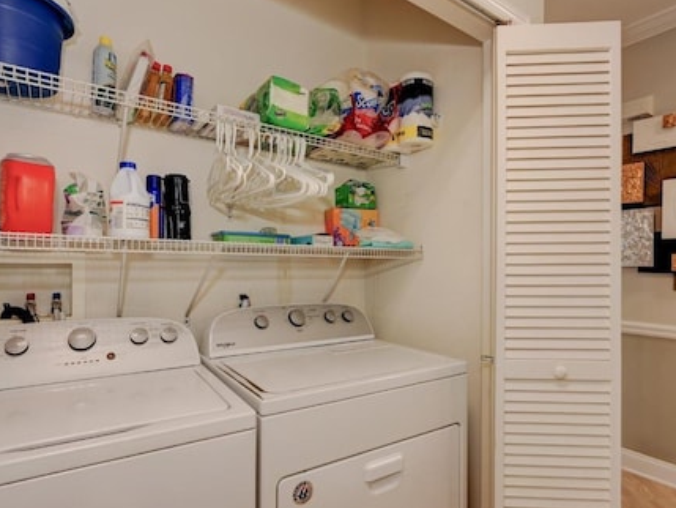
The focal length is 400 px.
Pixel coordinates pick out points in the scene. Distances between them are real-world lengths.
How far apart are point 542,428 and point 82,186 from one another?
177 centimetres

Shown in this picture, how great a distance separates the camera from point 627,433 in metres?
2.52

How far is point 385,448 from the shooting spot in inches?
47.2

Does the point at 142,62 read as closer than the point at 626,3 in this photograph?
Yes

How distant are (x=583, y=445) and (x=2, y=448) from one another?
5.37 feet

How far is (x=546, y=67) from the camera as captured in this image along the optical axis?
1388mm

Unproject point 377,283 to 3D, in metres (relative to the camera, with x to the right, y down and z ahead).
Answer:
(0.22, 0.16, 2.10)

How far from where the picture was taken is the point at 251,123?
4.85 feet

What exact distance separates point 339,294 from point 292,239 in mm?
568

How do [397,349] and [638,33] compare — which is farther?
[638,33]

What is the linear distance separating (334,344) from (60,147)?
1247 mm

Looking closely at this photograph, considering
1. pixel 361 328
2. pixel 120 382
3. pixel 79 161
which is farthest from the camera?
pixel 361 328

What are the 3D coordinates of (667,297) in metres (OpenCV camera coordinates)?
(2.04, 0.27, 2.38)

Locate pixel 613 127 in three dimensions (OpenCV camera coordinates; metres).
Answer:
(0.93, -0.42, 1.34)

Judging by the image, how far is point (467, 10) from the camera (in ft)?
4.57

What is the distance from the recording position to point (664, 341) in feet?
7.82

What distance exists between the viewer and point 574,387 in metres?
1.34

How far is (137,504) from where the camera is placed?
838 millimetres

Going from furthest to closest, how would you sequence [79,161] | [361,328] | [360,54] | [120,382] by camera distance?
1. [360,54]
2. [361,328]
3. [79,161]
4. [120,382]

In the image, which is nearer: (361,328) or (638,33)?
(361,328)

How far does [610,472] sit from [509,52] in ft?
4.91

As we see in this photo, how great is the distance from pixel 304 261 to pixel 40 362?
1.11m

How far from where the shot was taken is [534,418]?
1361 millimetres
